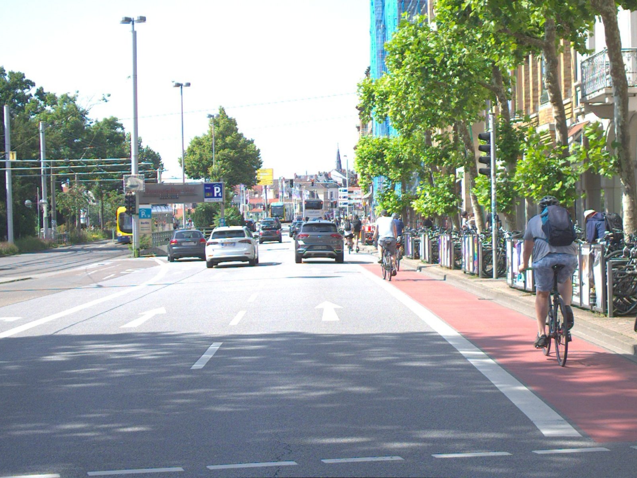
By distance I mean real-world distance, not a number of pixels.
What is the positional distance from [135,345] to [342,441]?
313 inches

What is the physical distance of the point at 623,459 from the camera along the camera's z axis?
28.3 ft

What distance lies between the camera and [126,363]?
14462 mm

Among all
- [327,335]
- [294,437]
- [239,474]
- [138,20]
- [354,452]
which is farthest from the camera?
[138,20]

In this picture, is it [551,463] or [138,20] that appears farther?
[138,20]

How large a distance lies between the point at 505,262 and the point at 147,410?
842 inches

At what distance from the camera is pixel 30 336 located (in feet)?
61.5

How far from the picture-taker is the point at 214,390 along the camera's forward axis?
11888 mm

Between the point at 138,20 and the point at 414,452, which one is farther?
the point at 138,20

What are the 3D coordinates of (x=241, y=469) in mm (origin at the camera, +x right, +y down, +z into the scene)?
(-459, 1367, 8160)

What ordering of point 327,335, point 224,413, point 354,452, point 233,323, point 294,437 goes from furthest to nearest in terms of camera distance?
point 233,323, point 327,335, point 224,413, point 294,437, point 354,452

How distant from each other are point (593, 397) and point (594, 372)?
180 cm

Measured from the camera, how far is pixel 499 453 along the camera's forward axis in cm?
880

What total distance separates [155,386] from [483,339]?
5.47 m

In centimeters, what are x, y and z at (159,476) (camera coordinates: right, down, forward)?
(-93, 137, 797)

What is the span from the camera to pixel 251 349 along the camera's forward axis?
15.6 metres

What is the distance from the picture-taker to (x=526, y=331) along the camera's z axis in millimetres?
17806

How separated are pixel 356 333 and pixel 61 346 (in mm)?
3784

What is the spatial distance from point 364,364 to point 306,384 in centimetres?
166

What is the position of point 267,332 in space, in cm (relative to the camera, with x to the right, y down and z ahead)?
(-68, 123, 1804)

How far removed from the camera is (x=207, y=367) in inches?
542

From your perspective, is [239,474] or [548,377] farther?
[548,377]

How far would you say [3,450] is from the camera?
8.91m
